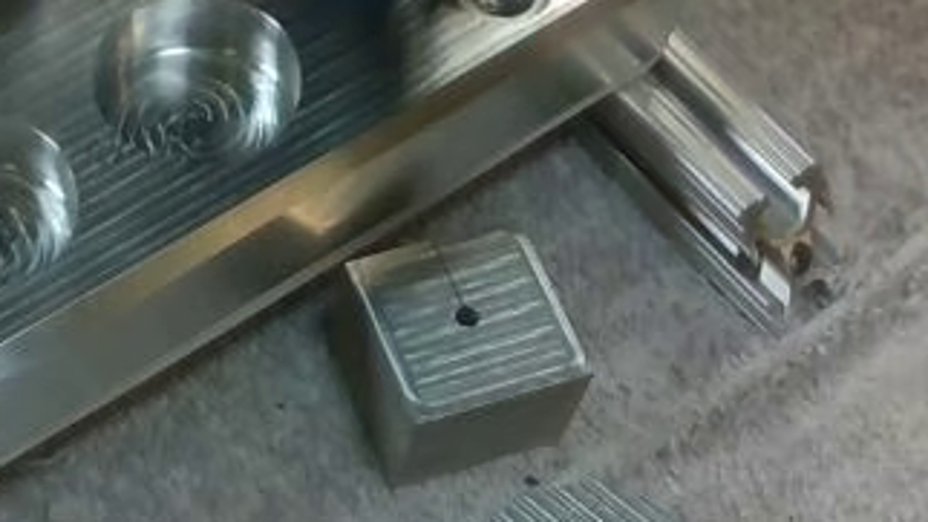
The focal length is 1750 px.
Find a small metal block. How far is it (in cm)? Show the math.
Position in the image: (462, 359)
Edges: (351, 380), (565, 321)
Span in pixels = √((565 - 351)² + (380 - 321)²) = 222 px
Real span ≈ 4.5 cm
Depth = focal length × real span / span in pixels = 1750 × 4.5 / 222 = 35.5 cm
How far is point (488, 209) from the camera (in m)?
0.399
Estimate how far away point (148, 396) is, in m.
0.373
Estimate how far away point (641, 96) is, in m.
0.388
